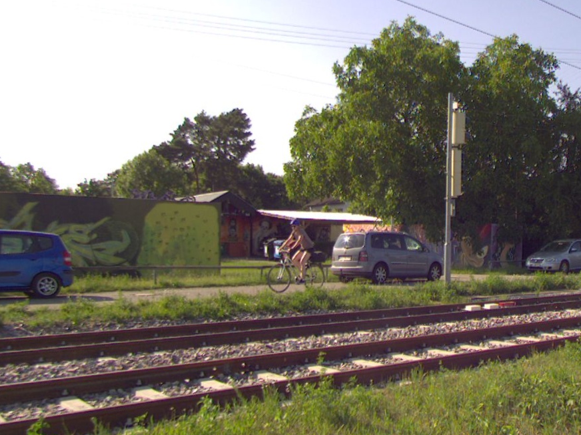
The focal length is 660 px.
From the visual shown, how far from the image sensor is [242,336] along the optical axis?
358 inches

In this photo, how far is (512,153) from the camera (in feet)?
106

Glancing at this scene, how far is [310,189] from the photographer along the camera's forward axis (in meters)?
39.2

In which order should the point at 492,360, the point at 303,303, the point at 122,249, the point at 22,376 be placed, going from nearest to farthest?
1. the point at 22,376
2. the point at 492,360
3. the point at 303,303
4. the point at 122,249

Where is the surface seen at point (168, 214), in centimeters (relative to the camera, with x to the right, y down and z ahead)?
(-479, -8, 2752)

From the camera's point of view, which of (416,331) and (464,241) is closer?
(416,331)

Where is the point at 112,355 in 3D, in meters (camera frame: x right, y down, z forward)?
(-2.06, 1.57, 8.08)

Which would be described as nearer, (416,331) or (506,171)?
(416,331)

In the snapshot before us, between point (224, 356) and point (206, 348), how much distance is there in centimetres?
50

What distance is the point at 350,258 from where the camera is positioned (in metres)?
20.2

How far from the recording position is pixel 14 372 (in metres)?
6.70

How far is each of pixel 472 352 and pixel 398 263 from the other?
41.3 ft

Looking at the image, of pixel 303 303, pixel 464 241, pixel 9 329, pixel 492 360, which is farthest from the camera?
pixel 464 241

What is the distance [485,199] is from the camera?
34.2m

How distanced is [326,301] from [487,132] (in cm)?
2269

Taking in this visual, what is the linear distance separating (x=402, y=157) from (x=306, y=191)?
934 centimetres

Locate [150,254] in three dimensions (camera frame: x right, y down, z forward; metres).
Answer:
(-5.42, 1.42, 27.13)

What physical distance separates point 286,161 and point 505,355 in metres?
32.3

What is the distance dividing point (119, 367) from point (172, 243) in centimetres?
2070

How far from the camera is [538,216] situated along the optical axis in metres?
35.6

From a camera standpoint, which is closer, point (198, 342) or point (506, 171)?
point (198, 342)

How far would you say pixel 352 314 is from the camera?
39.6 ft

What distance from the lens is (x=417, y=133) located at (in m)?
35.9
